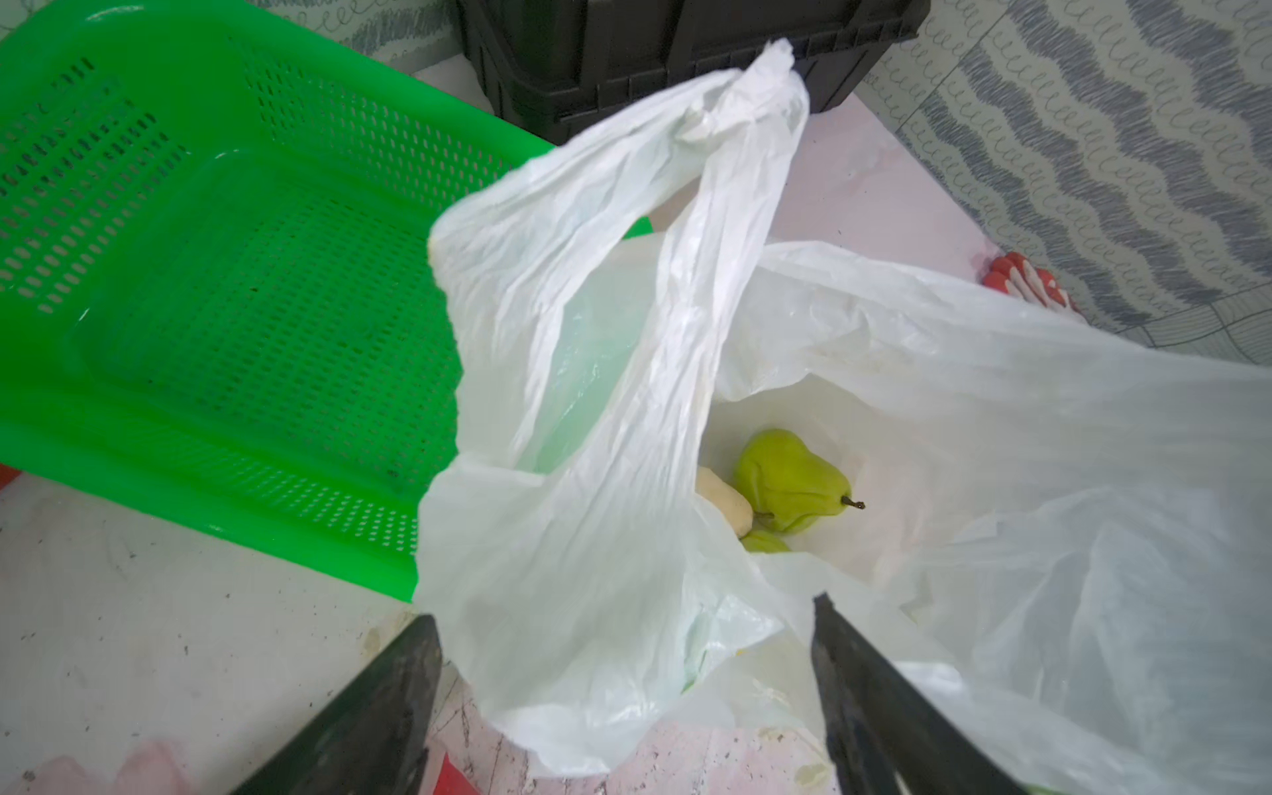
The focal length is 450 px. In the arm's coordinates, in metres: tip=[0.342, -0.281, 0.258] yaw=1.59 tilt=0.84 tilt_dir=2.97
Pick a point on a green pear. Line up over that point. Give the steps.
Green pear: at (784, 482)
Spot straight below the gripper: (557, 585)
Error right in the image ≈ 0.164 m
Error up in the image ≈ 0.067 m
Image right, in the arm's axes = (cos(yaw), sin(yaw)) = (cos(1.59), sin(1.59)) = (-0.019, 1.000)
Image up, in the arm's axes = (-sin(yaw), cos(yaw)) = (-1.000, -0.019)
Move = error right × image right + error up × image up = 0.164 × (-0.019, 1.000) + 0.067 × (-1.000, -0.019) = (-0.070, 0.163) m
New position = tip + move = (0.342, -0.281) + (-0.070, 0.163) = (0.272, -0.118) m
Length of the move = √((-0.070)² + 0.163²) = 0.177 m
Lined up before the move (within 0.02 m)? 0.177 ≥ 0.02, so no
